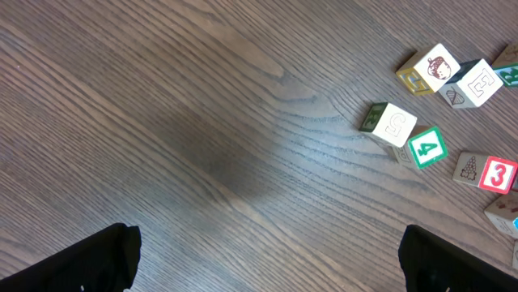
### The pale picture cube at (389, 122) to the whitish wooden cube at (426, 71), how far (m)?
0.054m

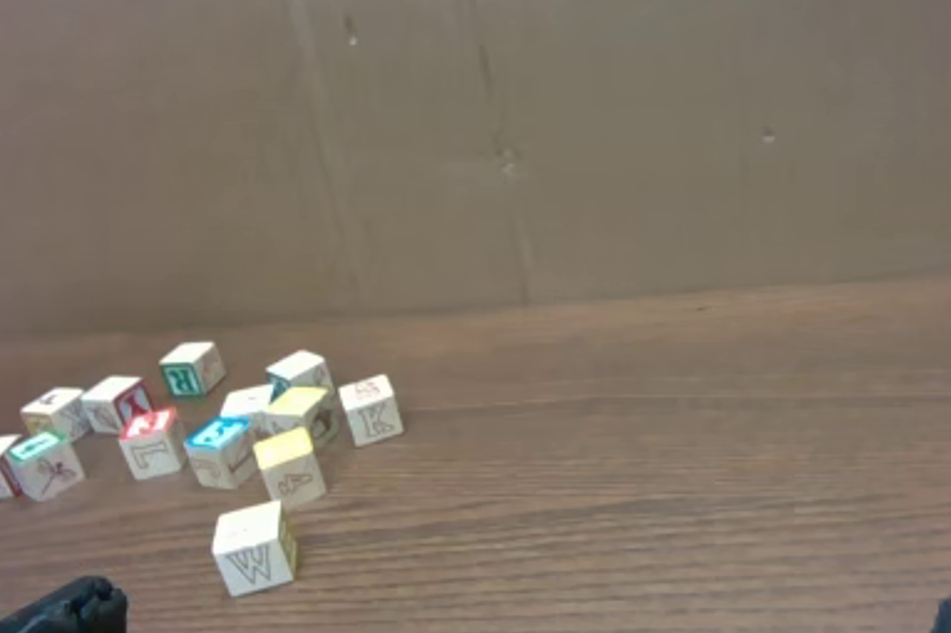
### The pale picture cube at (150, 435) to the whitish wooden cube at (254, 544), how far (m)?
0.160m

